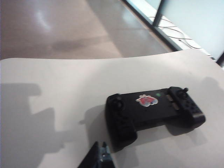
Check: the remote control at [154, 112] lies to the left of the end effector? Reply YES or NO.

NO

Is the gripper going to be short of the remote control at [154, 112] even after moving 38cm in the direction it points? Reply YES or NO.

NO

